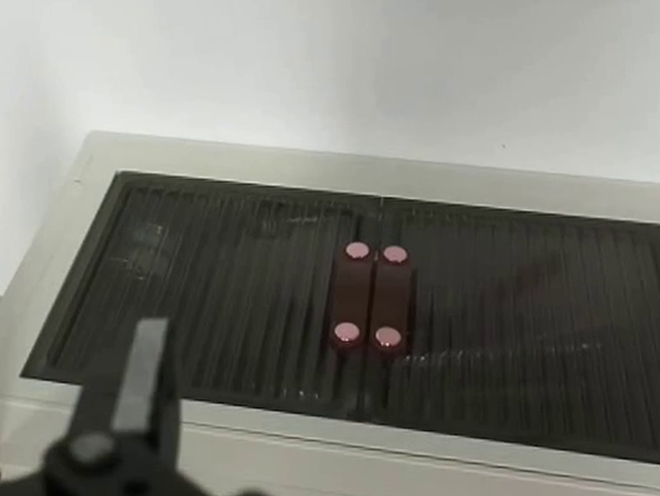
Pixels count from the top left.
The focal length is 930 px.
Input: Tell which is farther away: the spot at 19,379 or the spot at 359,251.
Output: the spot at 359,251
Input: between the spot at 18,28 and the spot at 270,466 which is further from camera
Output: the spot at 18,28
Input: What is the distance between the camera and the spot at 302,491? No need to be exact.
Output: 0.49 m
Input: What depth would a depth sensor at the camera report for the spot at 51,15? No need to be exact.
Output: 0.68 m
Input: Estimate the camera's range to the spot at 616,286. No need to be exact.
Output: 0.62 m
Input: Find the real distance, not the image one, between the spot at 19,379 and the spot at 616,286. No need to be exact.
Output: 0.38 m
